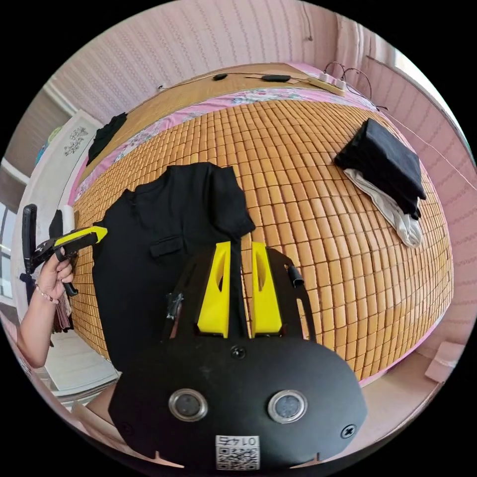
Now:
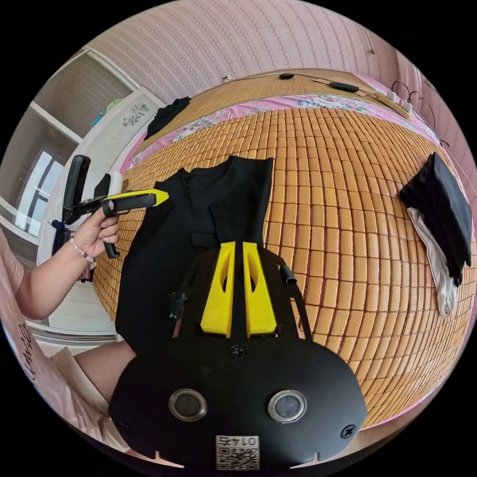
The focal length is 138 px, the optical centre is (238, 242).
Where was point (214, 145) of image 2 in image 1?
[157, 156]
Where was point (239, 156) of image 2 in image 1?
[180, 163]
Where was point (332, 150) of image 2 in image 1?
[267, 139]
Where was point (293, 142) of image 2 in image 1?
[230, 139]
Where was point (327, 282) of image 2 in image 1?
[286, 248]
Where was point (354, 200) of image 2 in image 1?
[292, 176]
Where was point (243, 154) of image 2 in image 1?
[186, 159]
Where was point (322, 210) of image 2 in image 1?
[265, 191]
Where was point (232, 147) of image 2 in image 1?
[174, 155]
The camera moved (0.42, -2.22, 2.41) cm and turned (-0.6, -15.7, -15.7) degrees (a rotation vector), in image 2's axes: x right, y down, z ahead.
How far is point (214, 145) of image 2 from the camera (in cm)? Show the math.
Same point in image 1: (157, 156)
Lens distortion: too large to triangulate
Depth ≈ 40.2 cm
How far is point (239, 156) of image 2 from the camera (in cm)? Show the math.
Same point in image 1: (180, 163)
Lens distortion: too large to triangulate
Depth ≈ 33.6 cm
